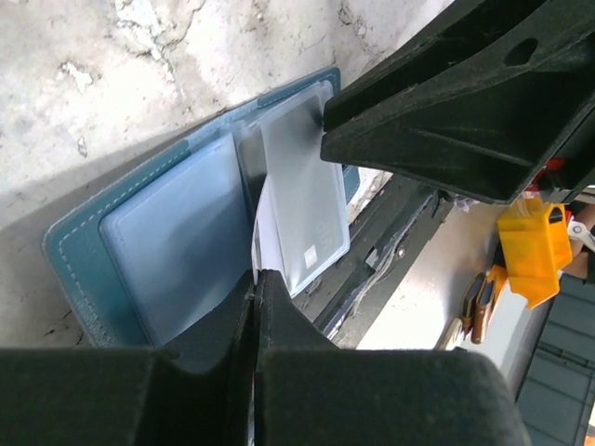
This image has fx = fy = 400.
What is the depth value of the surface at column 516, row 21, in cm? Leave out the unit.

14.7

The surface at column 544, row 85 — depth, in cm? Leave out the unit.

13.7

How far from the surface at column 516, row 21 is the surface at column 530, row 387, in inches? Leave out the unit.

96.1

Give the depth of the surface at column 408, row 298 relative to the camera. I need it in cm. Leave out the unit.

42.4

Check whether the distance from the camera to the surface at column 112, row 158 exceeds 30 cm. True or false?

false

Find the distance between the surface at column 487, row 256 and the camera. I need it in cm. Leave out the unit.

75.3

